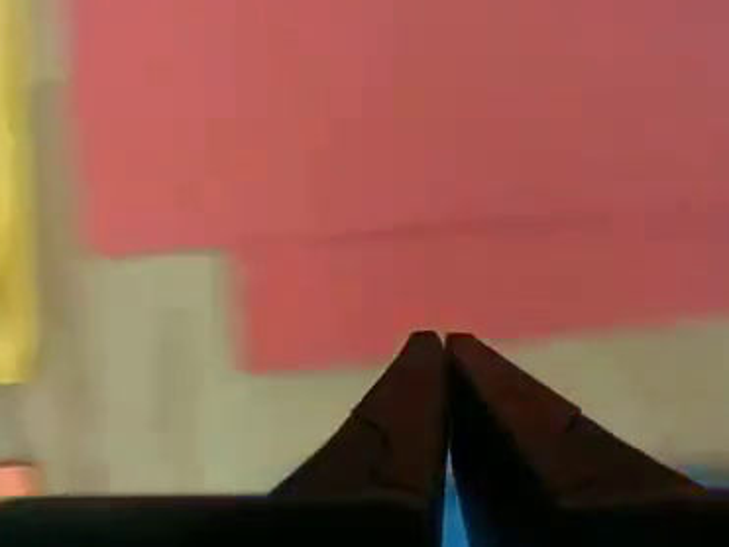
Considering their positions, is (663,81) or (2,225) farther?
(2,225)

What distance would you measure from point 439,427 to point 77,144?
130 mm

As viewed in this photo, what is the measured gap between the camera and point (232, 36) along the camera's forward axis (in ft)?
0.491

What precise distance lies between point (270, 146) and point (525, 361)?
76 millimetres

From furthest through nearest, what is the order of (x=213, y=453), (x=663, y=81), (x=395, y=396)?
1. (x=213, y=453)
2. (x=663, y=81)
3. (x=395, y=396)

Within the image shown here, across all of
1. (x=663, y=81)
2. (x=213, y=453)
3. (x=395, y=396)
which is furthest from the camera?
(x=213, y=453)

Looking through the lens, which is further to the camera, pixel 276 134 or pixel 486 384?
pixel 276 134

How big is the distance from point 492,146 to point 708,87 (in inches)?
1.81

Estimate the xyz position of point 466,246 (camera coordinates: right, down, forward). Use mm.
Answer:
(23, -6, 142)

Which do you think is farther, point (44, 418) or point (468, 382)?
point (44, 418)

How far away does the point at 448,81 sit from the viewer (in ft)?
0.458

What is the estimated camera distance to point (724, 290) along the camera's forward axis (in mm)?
131

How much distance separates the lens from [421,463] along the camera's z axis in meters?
0.063

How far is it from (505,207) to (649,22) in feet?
0.160

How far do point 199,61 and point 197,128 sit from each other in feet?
0.052

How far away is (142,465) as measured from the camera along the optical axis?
0.163m

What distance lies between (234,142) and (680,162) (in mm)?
100

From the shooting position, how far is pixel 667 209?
0.433ft

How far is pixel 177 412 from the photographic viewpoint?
16.0cm

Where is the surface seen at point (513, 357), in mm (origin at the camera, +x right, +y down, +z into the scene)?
(33, 18, 141)

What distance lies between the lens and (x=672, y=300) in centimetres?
13.3

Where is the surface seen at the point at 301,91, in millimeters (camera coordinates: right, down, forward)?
(-14, -42, 147)

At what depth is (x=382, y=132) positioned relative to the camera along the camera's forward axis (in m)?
0.144
